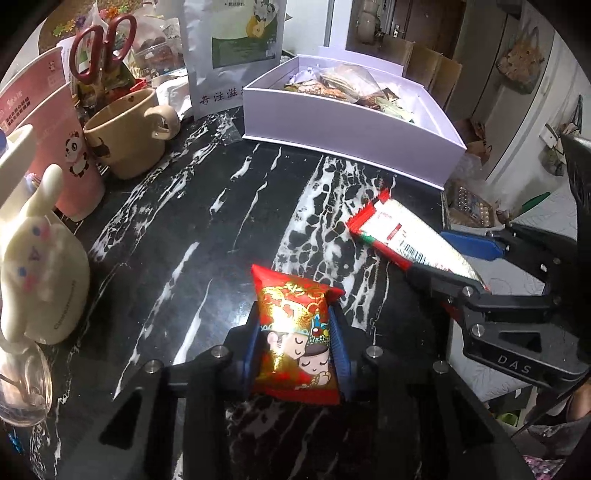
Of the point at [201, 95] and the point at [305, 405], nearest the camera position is the point at [305, 405].
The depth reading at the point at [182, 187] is eighteen centimetres.
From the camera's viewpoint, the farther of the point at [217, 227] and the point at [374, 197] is the point at [374, 197].
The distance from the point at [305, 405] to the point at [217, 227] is thirteen centimetres.
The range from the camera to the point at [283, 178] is nineteen centimetres.
